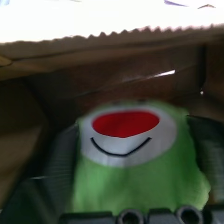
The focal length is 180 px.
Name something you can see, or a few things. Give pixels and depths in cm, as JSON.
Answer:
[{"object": "lime-green plush toy", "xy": [133, 163], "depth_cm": 8.8}]

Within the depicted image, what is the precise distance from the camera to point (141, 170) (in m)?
0.086

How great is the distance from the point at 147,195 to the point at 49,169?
0.142 ft

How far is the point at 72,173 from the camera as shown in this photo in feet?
0.283

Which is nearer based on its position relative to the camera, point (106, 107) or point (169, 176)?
point (169, 176)

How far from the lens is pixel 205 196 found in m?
0.075

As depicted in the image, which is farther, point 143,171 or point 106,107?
point 106,107

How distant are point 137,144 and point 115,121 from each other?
0.022 metres

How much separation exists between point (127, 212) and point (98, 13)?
76 millimetres

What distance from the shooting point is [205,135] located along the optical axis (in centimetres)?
8.2

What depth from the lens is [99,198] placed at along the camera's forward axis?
82 mm

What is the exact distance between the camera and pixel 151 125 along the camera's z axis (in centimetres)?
10.3

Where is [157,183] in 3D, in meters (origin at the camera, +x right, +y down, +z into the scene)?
(0.020, 0.032, 0.082)

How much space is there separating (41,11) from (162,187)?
3.35 inches

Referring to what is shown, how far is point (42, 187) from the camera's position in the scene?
2.51 inches

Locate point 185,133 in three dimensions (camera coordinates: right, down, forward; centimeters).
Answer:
(3.8, 1.1, 9.4)

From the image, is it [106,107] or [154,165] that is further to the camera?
[106,107]

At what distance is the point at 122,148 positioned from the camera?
0.093 meters
